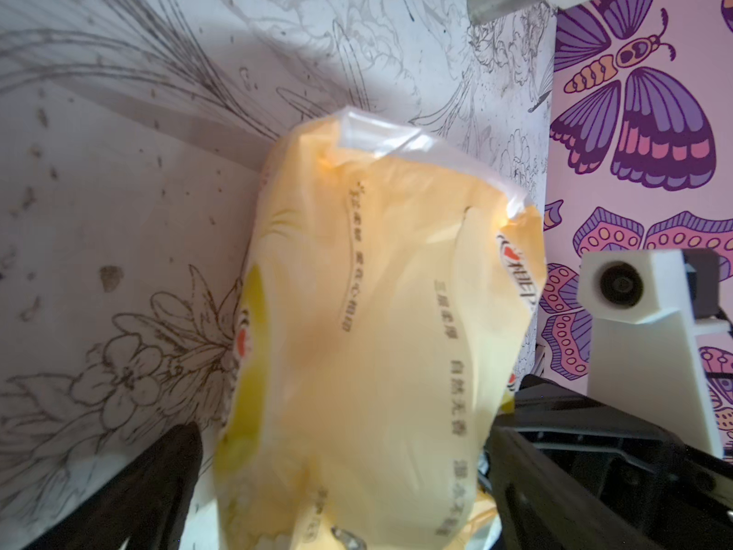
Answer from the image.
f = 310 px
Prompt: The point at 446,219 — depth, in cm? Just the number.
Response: 8

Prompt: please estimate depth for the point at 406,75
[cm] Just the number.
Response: 16

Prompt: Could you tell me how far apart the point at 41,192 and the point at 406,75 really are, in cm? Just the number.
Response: 16

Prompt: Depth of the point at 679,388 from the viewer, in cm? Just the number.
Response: 13

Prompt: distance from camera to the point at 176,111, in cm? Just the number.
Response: 8

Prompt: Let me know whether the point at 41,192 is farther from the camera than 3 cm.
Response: Yes.

